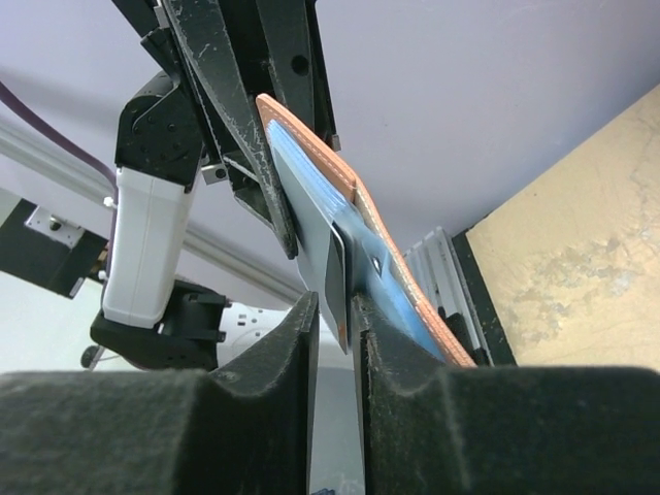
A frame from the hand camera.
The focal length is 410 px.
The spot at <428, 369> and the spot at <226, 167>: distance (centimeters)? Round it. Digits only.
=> 18
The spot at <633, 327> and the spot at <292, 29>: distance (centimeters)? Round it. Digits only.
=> 44
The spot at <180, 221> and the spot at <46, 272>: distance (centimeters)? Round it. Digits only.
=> 93
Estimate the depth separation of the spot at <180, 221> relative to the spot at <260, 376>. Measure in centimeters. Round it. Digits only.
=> 27
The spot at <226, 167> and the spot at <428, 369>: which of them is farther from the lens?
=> spot at <226, 167>
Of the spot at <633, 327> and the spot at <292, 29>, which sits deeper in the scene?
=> spot at <633, 327>
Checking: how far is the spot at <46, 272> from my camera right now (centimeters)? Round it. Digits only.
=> 103
